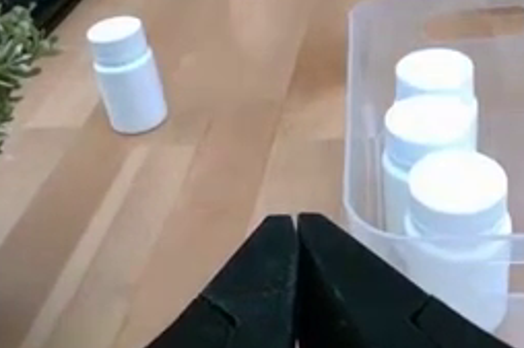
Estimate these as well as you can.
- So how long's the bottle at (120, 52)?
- Around 7.7 centimeters
